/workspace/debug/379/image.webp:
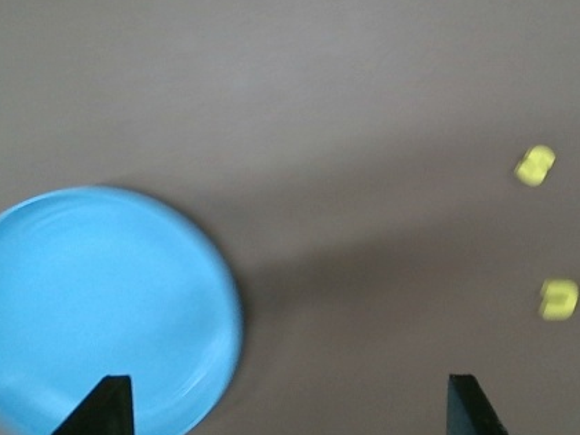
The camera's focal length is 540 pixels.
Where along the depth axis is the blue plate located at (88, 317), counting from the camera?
Approximately 15.7 inches
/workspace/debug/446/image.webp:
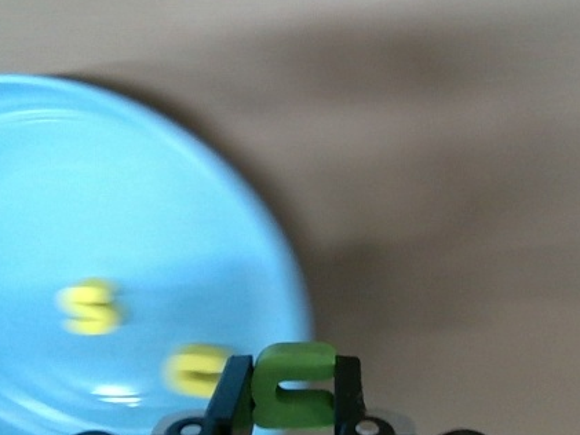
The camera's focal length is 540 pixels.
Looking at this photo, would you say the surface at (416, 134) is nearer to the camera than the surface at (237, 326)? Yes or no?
Yes
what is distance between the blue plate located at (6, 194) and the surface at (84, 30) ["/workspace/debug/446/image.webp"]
Approximately 3.0 inches
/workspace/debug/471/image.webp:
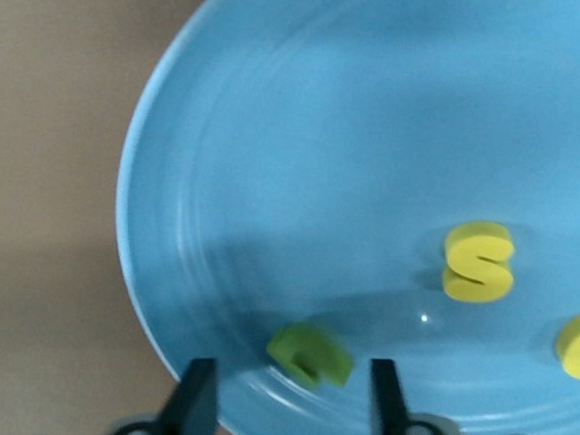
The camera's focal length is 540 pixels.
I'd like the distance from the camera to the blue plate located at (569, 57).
Approximately 4.8 inches
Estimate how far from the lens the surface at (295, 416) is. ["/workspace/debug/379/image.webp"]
Approximately 16.3 inches
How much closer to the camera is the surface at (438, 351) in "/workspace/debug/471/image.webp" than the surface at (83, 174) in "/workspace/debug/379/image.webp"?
8.3 inches
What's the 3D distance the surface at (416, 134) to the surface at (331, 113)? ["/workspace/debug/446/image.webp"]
Approximately 1.3 inches
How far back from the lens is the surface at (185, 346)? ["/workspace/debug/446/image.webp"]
Approximately 9.4 inches
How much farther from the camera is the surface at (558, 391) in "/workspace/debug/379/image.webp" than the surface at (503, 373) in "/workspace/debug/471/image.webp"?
9.1 inches
